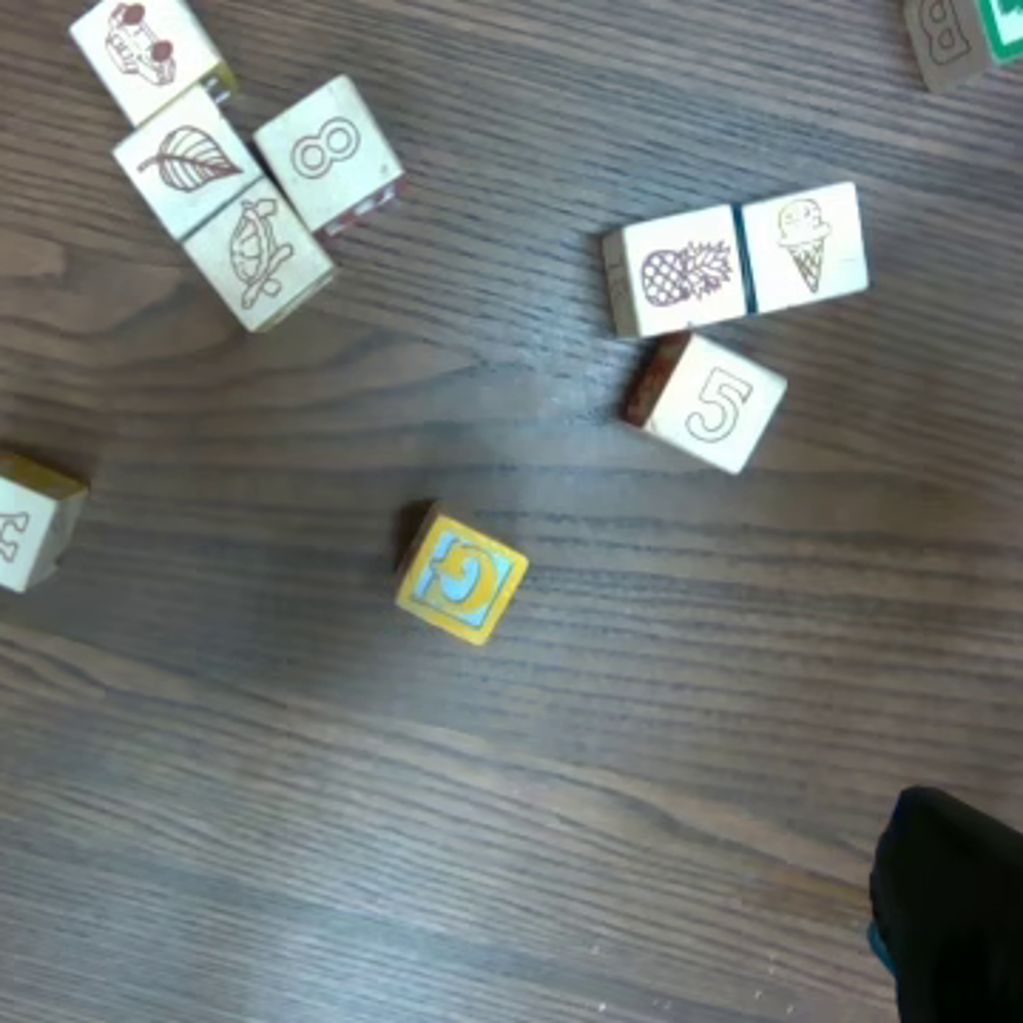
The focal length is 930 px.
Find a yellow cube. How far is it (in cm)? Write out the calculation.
Location: (464, 572)
Edge pixels: (410, 552), (508, 605)
Size in the image = sqrt((508 - 410)**2 + (605 - 552)**2) = 111 px
True size ~ 3.2 cm
Distance = focal length * true size / size in the image = 930 * 3.2 / 111 = 26.8 cm
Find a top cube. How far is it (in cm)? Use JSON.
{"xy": [154, 80], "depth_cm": 24.4}
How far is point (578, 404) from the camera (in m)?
0.286
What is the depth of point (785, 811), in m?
0.307
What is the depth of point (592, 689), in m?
0.302
